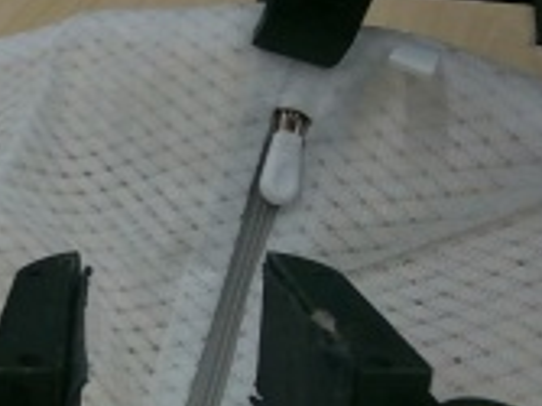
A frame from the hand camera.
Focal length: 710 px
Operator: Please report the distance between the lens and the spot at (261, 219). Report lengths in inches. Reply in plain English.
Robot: Seen from the camera, the spot at (261, 219) lies at a depth of 7.9 in.
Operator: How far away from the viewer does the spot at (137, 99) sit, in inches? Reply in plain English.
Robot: The depth of the spot at (137, 99) is 8.1 in.
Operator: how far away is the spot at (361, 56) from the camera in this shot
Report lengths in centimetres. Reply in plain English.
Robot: Looking through the camera, the spot at (361, 56) is about 19.4 cm away.
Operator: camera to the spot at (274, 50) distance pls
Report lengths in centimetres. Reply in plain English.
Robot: From where the picture was taken, the spot at (274, 50) is about 19.0 cm away.
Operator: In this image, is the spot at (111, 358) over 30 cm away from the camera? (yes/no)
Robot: no
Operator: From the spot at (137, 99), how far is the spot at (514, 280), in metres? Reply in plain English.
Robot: The spot at (514, 280) lies at a distance from the spot at (137, 99) of about 0.116 m.
